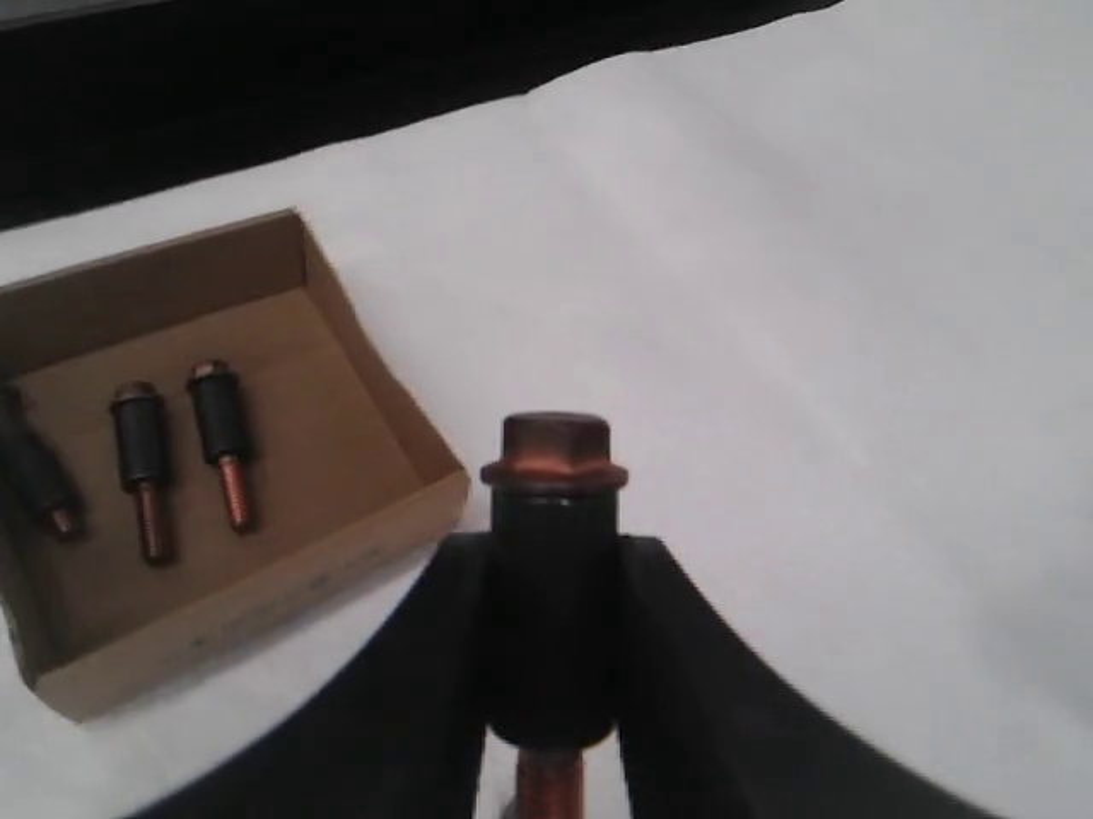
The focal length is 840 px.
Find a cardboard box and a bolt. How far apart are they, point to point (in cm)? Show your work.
Cardboard box: pixel (359, 482), depth ≈ 35.0 cm
Bolt: pixel (214, 383), depth ≈ 34.6 cm
Gap across the image ≈ 7.1 cm
Depth gap = 35.0 - 34.6 = 0.4 cm
Distance = sqrt(gap across the image^2 + depth gap^2) = sqrt(7.1^2 + 0.4^2) = 7.1 cm
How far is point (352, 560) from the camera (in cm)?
31.3
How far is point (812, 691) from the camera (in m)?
0.346
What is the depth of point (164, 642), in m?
0.283
